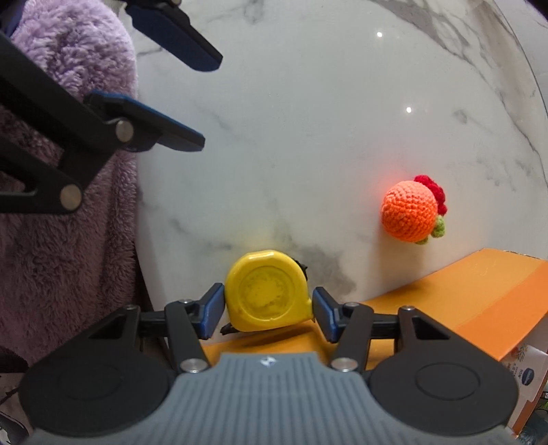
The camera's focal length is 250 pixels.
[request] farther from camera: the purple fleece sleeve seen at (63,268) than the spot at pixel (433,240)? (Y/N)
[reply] N
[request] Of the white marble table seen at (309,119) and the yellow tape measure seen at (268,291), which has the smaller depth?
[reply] The yellow tape measure sits closer.
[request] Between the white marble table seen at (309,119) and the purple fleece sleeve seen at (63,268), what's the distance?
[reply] 187 mm or so.
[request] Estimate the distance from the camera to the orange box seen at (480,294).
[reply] I'd say 124 mm.
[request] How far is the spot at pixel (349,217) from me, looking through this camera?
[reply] That's 178 mm.
